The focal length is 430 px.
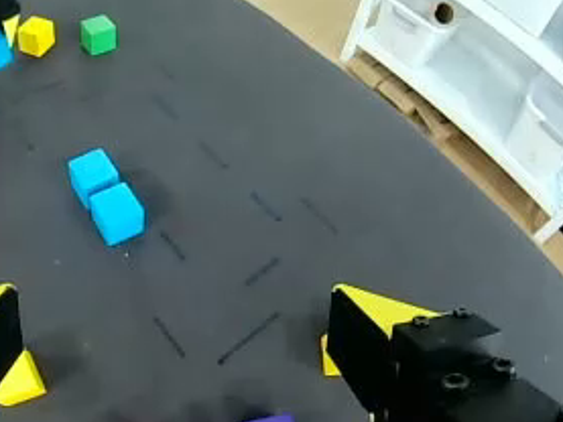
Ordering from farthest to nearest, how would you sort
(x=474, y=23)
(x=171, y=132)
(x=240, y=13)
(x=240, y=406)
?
(x=474, y=23)
(x=240, y=13)
(x=171, y=132)
(x=240, y=406)

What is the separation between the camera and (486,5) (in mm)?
1176

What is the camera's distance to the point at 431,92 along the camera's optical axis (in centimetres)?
150.4

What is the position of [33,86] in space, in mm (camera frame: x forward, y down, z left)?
(362, -121, 244)

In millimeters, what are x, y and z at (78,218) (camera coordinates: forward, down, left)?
(306, 9, 155)

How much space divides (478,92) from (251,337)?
161.3cm

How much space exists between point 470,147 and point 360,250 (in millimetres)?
1495

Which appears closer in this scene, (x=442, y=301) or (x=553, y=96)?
(x=442, y=301)

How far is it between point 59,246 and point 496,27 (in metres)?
1.40

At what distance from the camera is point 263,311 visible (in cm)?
31.0

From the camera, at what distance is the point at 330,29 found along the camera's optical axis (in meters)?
1.87

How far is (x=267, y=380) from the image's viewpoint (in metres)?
0.28

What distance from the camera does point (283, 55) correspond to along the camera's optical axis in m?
0.48

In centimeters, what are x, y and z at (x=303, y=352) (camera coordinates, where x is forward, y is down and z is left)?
(30.1, 10.2, -1.9)

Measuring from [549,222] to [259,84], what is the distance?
4.808ft

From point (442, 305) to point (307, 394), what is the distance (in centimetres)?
14.3

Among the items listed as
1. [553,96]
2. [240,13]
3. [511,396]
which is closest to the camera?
[511,396]

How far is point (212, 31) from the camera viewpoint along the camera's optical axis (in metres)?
0.47

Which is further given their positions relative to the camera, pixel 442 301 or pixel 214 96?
pixel 214 96

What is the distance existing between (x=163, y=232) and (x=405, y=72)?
146.3 cm

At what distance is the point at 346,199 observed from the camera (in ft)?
1.26

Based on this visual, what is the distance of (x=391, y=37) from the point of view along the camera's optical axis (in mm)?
1545
